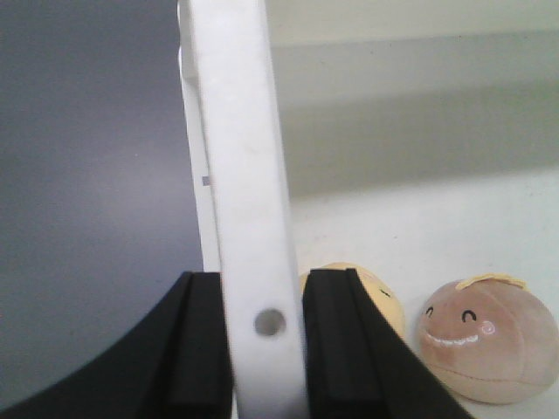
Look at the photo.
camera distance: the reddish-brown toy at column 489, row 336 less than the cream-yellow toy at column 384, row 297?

yes

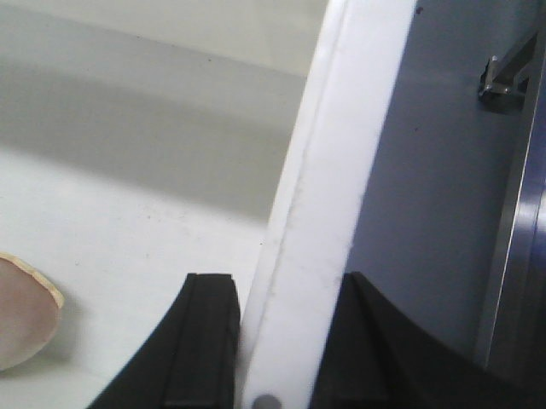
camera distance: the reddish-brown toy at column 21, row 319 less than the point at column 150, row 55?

yes

